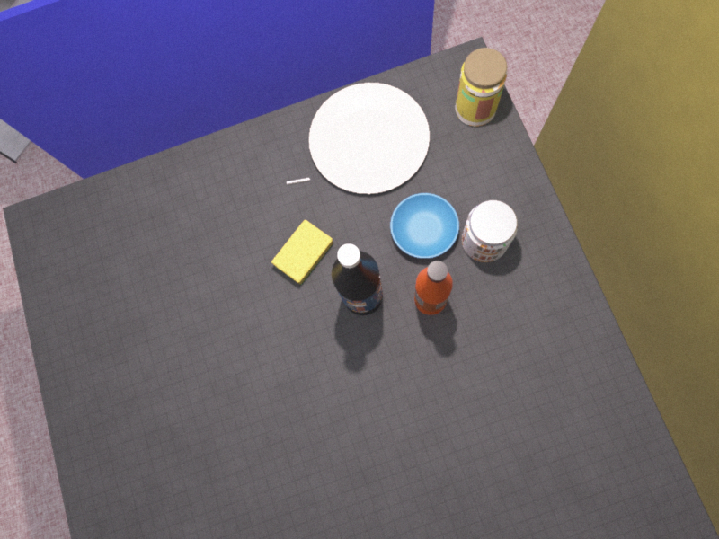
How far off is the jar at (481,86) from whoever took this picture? Somewhere near 1023 mm.
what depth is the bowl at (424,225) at It's 1118 mm away.
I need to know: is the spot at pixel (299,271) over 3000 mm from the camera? no
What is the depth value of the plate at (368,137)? Maybe 1169 mm.
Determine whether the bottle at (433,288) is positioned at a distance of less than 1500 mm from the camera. yes
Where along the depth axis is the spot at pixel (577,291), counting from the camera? The depth is 1071 mm.
